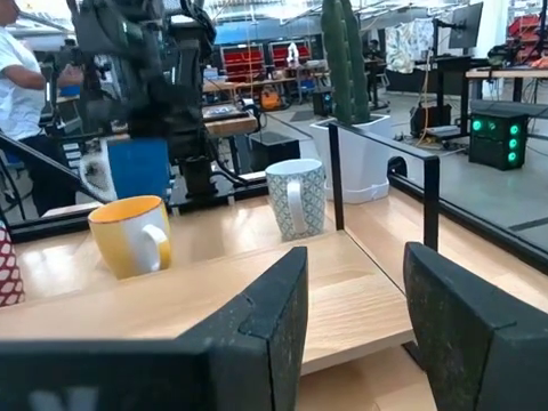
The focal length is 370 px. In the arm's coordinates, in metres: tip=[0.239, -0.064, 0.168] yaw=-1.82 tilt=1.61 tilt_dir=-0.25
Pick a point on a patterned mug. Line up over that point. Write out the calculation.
Patterned mug: at (296, 176)
Where the gripper would land: below the picture
Gap right in the picture: about -0.051 m
Gap up in the picture: about 0.419 m
Picture right, in the arm's axes = (cos(yaw), sin(yaw)) = (cos(-1.82), sin(-1.82)) = (-0.247, -0.969)
Picture up, in the arm's axes = (-sin(yaw), cos(yaw)) = (0.969, -0.247)
Move = gap right * picture right + gap up * picture up = -0.051 * (-0.247, -0.969) + 0.419 * (0.969, -0.247) = (0.419, -0.054) m
New position = tip + move = (0.239, -0.064) + (0.419, -0.054) = (0.658, -0.118) m
Length of the move = sqrt(0.419^2 + (-0.054)^2) = 0.422 m
Lined up before moving (within 0.02 m)? 0.422 >= 0.02, so no
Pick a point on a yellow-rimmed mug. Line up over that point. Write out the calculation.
Yellow-rimmed mug: at (128, 223)
Where the gripper would land: below the picture
Gap right in the picture: about -0.247 m
Gap up in the picture: about 0.311 m
Picture right, in the arm's axes = (cos(yaw), sin(yaw)) = (cos(-1.82), sin(-1.82)) = (-0.247, -0.969)
Picture up, in the arm's axes = (-sin(yaw), cos(yaw)) = (0.969, -0.247)
Move = gap right * picture right + gap up * picture up = -0.247 * (-0.247, -0.969) + 0.311 * (0.969, -0.247) = (0.362, 0.163) m
New position = tip + move = (0.239, -0.064) + (0.362, 0.163) = (0.601, 0.099) m
Length of the move = sqrt(0.362^2 + 0.163^2) = 0.397 m
Lined up before moving (within 0.02 m)? 0.397 >= 0.02, so no
